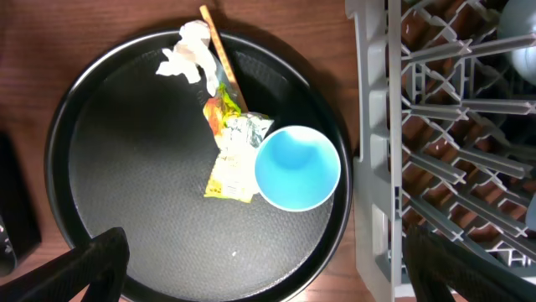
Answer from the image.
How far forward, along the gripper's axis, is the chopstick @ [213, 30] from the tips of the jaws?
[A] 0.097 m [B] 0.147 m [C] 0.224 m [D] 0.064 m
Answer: C
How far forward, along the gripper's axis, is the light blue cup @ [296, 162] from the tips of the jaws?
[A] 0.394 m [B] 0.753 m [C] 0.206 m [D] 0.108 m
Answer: C
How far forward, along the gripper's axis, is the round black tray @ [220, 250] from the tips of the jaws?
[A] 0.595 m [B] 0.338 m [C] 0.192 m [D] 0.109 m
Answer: C
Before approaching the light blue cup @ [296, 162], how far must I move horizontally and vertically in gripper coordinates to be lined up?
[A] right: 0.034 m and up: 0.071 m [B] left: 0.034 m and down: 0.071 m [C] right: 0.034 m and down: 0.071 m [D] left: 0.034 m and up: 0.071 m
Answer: C
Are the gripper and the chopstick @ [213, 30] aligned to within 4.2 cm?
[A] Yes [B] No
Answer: B
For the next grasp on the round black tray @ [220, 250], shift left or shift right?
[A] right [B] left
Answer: B
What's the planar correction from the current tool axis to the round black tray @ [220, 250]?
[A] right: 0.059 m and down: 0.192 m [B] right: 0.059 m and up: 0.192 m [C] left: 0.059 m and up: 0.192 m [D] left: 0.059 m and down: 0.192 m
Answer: D
